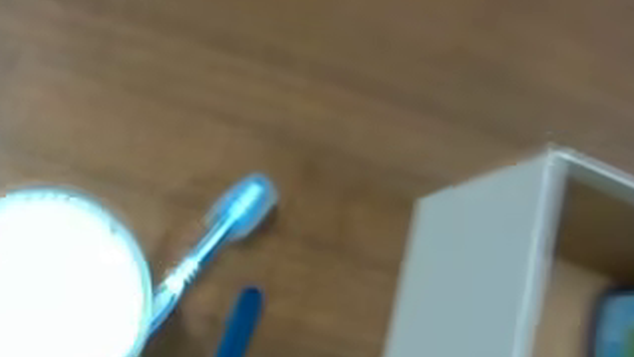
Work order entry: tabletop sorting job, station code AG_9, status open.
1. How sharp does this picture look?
Blurry and soft
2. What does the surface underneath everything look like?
It is brown with a streaky, wood-like grain.
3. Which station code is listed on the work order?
The work order lists station code AG_9.
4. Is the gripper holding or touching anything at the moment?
Nothing that can be seen
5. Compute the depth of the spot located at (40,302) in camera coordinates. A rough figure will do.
Approximately 22 cm.
